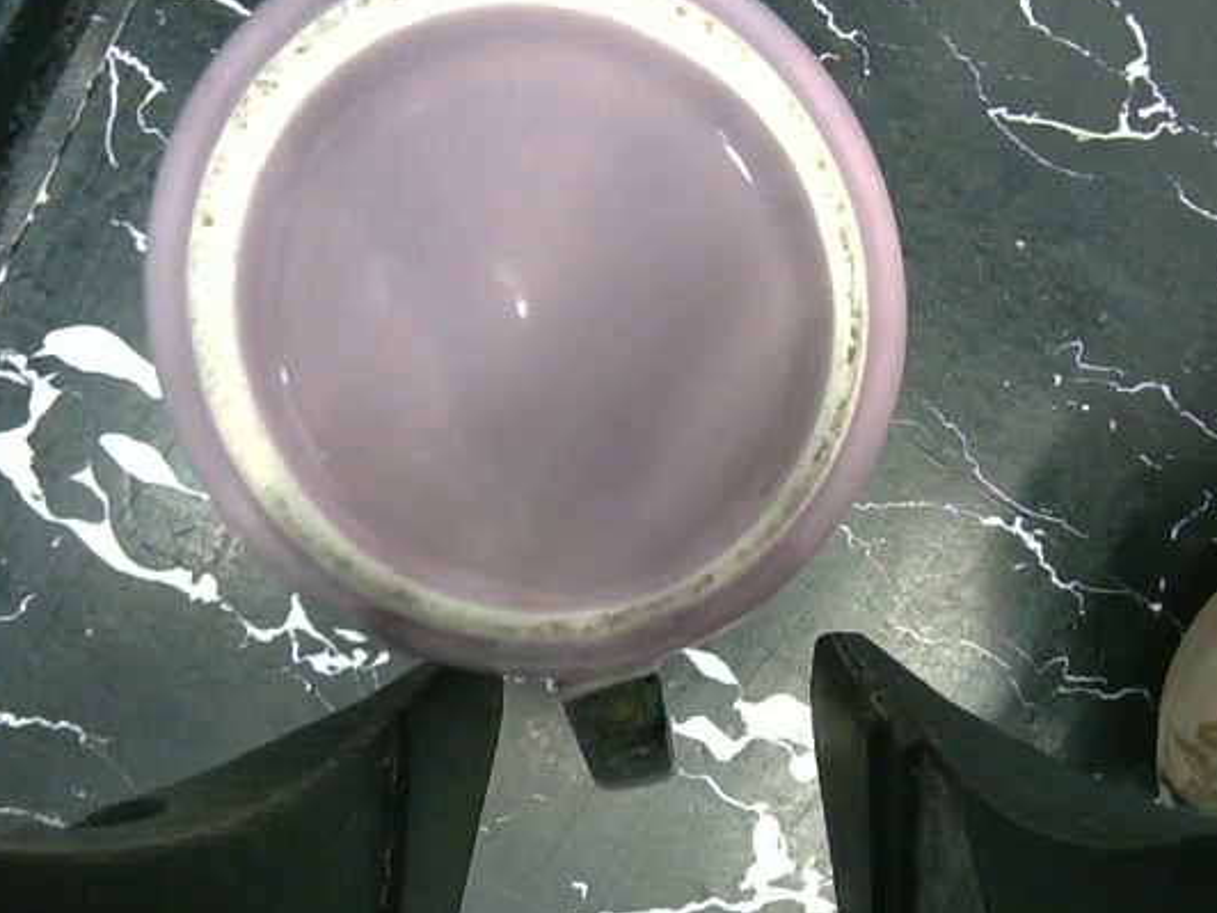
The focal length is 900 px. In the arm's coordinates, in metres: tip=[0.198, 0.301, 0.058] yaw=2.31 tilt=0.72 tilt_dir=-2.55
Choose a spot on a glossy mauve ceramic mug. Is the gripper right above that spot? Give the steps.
Glossy mauve ceramic mug: at (529, 314)
Spot straight below the gripper: (657, 647)
Error right in the image ≈ -0.019 m
Error up in the image ≈ 0.049 m
Image right, in the arm's axes = (cos(yaw), sin(yaw)) = (cos(2.31), sin(2.31)) = (-0.674, 0.739)
Image up, in the arm's axes = (-sin(yaw), cos(yaw)) = (-0.739, -0.674)
Move = error right * image right + error up * image up = -0.019 * (-0.674, 0.739) + 0.049 * (-0.739, -0.674) = (-0.023, -0.047) m
Target = tip + move = (0.198, 0.301) + (-0.023, -0.047) = (0.175, 0.254) m
Distance to move = sqrt((-0.023)^2 + (-0.047)^2) = 0.052 m
Lined up (within 0.02 m)? 0.052 >= 0.02, so no
